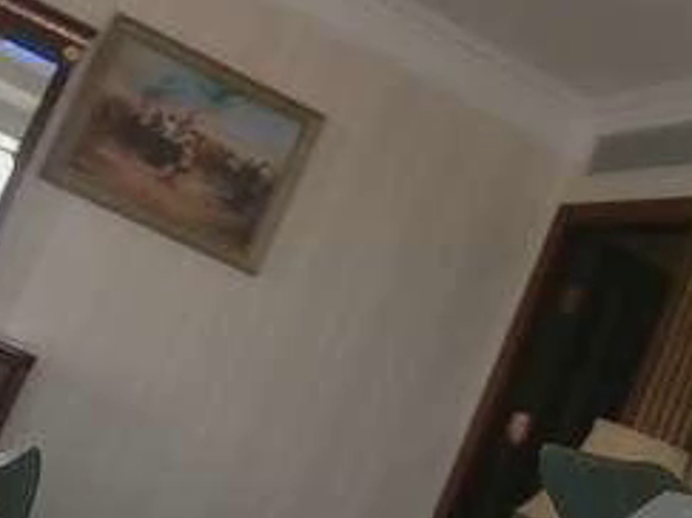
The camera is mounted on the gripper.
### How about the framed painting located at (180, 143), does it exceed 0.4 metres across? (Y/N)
Y

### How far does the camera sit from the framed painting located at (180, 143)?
approximately 148.9 inches

